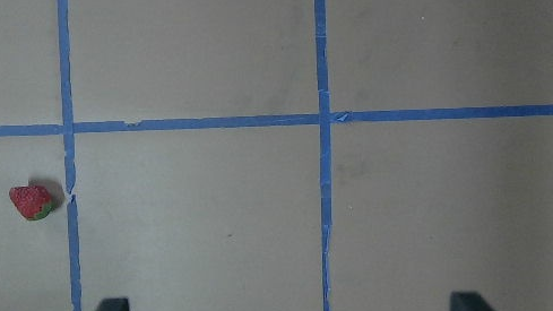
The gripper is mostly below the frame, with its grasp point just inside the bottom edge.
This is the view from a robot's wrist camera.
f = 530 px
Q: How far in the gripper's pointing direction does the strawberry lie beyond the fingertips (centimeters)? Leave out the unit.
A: 31.1
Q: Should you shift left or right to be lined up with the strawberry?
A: left
